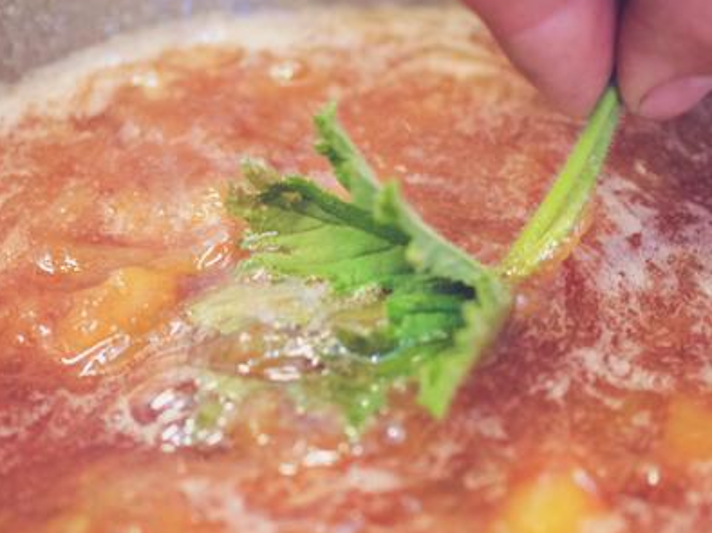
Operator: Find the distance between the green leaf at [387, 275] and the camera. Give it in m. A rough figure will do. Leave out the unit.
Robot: 0.36
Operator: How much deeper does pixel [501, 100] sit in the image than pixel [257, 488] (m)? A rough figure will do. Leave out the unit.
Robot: 0.09
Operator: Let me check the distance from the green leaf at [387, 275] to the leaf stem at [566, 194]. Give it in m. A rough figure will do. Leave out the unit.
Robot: 0.04
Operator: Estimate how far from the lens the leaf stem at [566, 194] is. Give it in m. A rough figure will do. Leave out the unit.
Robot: 0.38
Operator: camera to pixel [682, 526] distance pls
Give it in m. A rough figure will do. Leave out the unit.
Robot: 0.34
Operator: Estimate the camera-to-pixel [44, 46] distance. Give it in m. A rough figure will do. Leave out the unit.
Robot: 0.45
